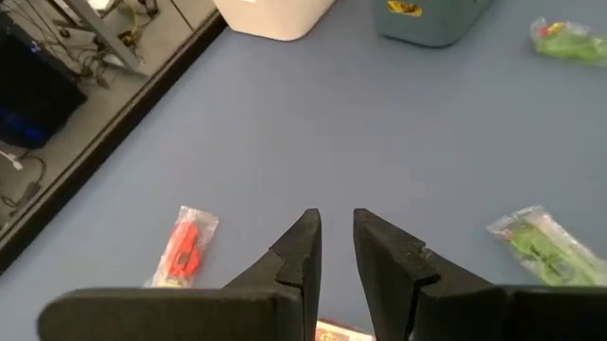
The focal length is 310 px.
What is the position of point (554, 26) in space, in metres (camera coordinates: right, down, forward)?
(0.201, -0.120, 0.246)

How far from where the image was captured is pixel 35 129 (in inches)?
72.74

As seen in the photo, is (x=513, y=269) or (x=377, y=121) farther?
(x=377, y=121)

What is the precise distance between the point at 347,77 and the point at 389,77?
1.55 inches

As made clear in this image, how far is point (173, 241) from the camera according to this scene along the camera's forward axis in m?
0.23

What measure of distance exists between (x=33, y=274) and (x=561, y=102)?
1.480ft

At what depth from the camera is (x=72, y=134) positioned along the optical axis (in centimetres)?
187.3

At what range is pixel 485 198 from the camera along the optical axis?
203 mm

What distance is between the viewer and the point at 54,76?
1.86m

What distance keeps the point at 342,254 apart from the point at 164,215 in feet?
0.52

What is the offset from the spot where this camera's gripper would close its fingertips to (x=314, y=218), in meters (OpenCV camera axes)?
(-0.007, -0.006, -0.016)

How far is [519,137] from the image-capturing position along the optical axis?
21.9 centimetres

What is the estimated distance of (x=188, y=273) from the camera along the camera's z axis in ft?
0.74

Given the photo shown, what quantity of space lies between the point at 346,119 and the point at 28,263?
31.3 centimetres

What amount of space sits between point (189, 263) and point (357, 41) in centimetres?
26.5

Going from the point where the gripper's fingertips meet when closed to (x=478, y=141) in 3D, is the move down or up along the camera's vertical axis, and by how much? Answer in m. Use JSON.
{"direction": "up", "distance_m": 0.043}

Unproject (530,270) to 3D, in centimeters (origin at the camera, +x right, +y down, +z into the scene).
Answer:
(12.7, 5.5, 17.2)

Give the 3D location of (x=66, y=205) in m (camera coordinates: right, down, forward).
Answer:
(-0.238, 0.031, 0.303)

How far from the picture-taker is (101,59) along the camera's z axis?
2.18 m

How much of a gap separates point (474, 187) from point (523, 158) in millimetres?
40

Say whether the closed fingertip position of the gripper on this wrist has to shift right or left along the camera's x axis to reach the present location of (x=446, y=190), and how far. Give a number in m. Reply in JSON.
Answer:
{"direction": "right", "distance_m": 0.087}

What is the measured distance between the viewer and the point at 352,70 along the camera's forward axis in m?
0.30

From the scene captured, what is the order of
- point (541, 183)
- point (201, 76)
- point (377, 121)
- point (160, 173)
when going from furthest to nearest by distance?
point (201, 76)
point (160, 173)
point (377, 121)
point (541, 183)

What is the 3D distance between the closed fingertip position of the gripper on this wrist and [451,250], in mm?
120

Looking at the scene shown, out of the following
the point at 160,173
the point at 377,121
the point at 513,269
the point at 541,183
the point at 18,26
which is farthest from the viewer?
the point at 18,26

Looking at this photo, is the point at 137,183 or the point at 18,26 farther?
the point at 18,26

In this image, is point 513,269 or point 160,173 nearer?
point 513,269
